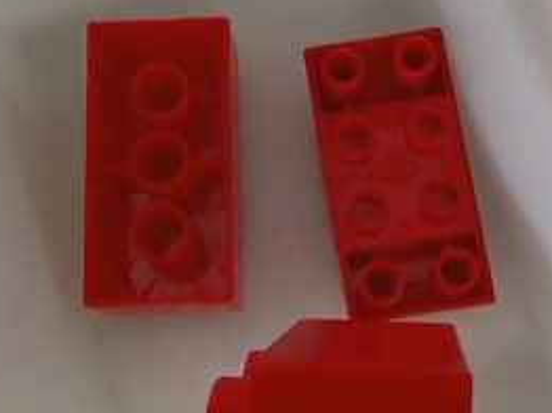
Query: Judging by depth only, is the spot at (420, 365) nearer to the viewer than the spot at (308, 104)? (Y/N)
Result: Y
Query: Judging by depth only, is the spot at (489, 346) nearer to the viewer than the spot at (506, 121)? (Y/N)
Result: N
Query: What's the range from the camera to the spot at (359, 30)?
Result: The camera is 209 millimeters from the spot at (359, 30).
